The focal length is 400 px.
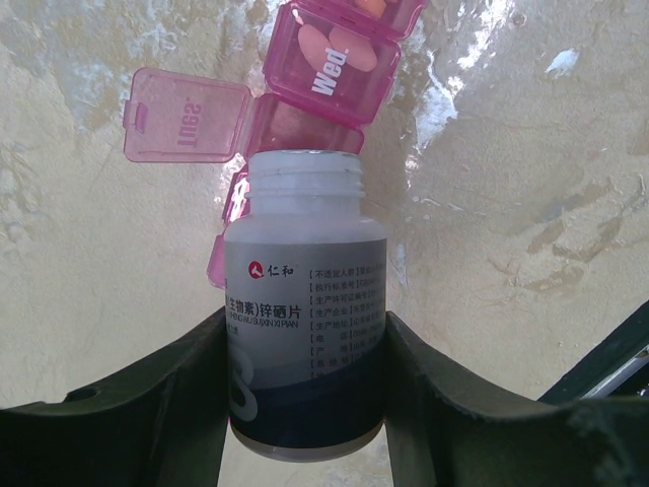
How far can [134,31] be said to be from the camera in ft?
0.465

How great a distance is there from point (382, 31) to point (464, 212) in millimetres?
83

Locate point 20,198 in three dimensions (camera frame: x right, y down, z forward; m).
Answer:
(-0.142, -0.022, 0.179)

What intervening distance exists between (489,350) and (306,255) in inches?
6.01

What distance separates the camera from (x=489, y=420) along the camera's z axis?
0.045 m

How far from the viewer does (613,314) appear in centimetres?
19.6

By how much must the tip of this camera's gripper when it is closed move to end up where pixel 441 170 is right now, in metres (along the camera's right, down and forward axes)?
(0.054, -0.056, 0.015)

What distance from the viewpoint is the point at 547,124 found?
0.151m

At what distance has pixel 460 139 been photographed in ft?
0.512

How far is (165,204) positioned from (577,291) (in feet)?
0.651

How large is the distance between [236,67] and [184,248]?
8.7 centimetres

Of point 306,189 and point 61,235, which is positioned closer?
point 306,189

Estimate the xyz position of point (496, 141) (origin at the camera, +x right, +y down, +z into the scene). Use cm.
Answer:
(6.5, -4.2, 15.6)

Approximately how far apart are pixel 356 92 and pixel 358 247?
0.054 meters

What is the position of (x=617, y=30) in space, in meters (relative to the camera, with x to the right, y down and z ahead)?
(0.098, -0.074, 0.134)

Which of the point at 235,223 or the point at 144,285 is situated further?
the point at 144,285

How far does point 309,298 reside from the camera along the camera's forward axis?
0.104 metres

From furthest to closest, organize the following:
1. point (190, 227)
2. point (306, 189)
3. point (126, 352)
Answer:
point (126, 352), point (190, 227), point (306, 189)

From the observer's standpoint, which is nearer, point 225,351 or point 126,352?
point 225,351

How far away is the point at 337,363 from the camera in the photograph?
0.352 feet

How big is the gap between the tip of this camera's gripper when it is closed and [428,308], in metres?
0.078

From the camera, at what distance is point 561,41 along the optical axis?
13.7cm

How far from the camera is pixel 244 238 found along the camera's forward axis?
0.352ft

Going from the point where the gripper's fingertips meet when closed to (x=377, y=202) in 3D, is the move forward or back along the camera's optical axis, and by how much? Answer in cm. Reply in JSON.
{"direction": "forward", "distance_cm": 2.3}

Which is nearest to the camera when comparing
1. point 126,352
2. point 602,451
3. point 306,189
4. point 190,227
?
point 602,451

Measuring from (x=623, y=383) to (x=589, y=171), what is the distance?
14.0 centimetres

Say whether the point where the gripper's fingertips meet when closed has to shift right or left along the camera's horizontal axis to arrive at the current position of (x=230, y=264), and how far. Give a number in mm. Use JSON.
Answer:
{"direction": "left", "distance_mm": 20}
